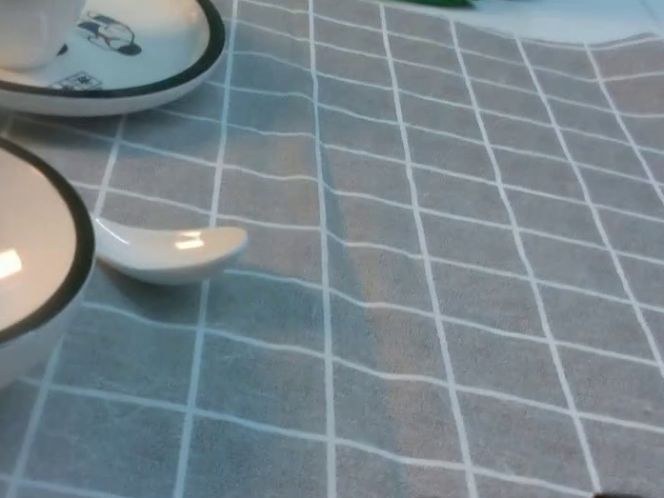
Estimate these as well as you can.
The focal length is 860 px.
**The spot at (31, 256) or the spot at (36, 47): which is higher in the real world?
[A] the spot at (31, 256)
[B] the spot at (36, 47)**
[A] the spot at (31, 256)

